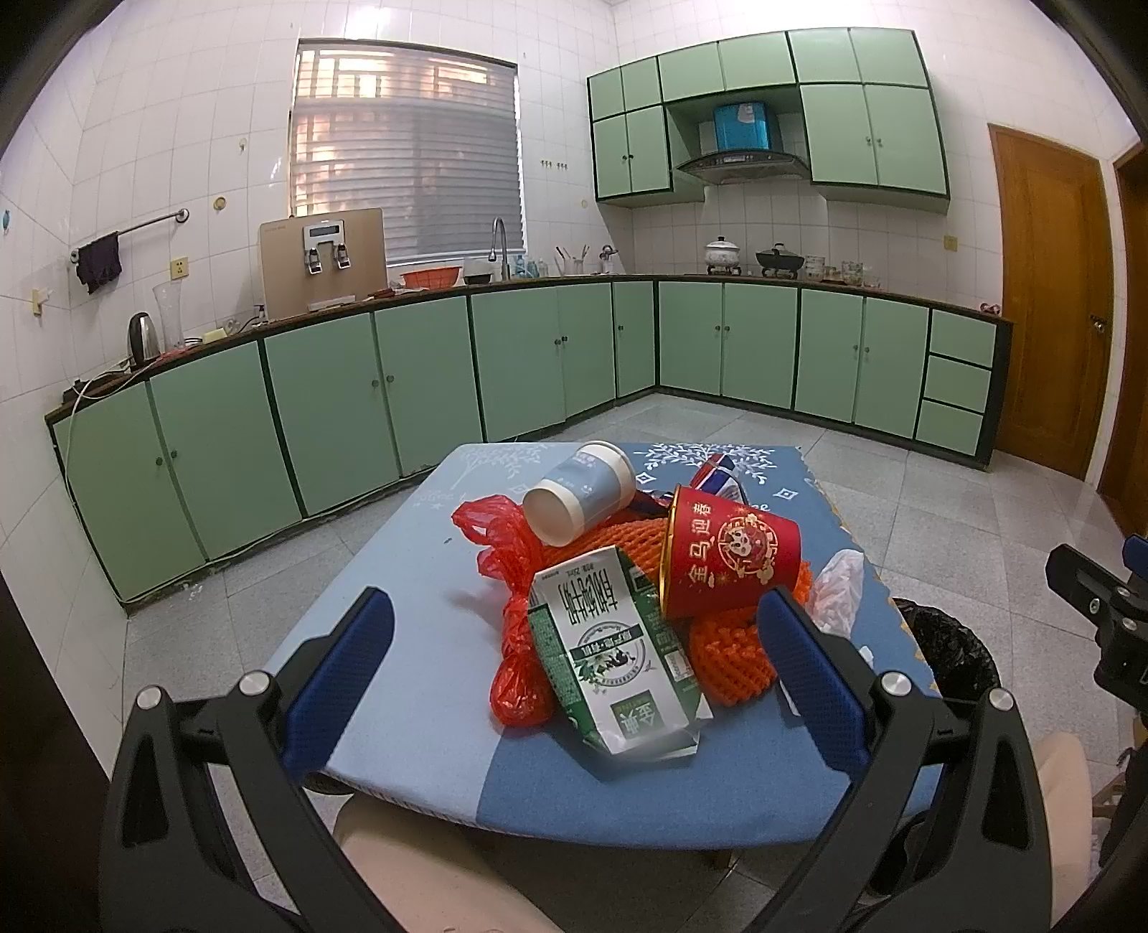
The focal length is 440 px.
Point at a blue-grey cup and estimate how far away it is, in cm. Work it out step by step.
Pixel: (582, 491)
Edge pixels: (529, 524), (629, 460)
Size in the image = √((629 - 529)² + (524 - 460)²) = 119 px
Real size ≈ 9.4 cm
Distance from the camera = focal length · real size / size in the image = 440 · 9.4 / 119 = 34.8 cm
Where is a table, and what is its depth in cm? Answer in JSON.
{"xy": [402, 689], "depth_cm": 28.5}
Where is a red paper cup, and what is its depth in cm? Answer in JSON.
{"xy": [732, 552], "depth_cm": 24.5}
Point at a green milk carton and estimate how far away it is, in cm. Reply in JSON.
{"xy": [610, 646], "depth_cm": 26.4}
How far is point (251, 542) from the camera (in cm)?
129.5
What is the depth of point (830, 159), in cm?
162.0
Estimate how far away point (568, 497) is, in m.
0.319
